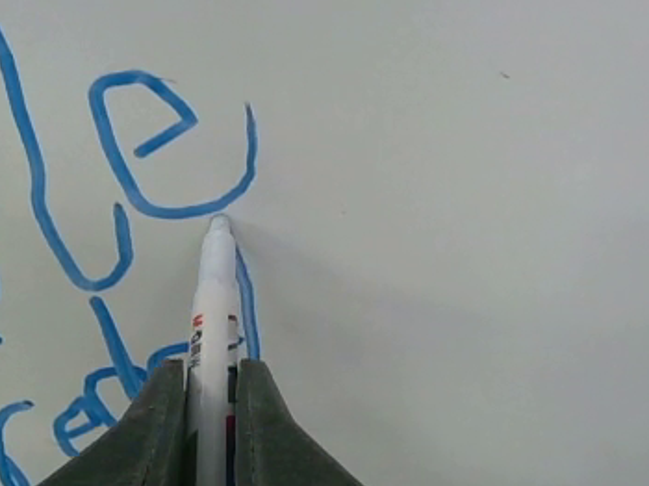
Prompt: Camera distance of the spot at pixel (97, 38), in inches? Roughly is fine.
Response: Approx. 6 in

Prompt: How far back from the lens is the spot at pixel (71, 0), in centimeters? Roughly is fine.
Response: Approx. 15 cm

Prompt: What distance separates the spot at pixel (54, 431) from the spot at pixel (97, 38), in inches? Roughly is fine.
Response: Approx. 5 in

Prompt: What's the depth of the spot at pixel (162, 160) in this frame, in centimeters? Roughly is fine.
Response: Approx. 17 cm

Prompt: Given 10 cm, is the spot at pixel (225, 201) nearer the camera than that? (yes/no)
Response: No

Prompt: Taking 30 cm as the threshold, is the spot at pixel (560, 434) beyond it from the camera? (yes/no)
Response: No

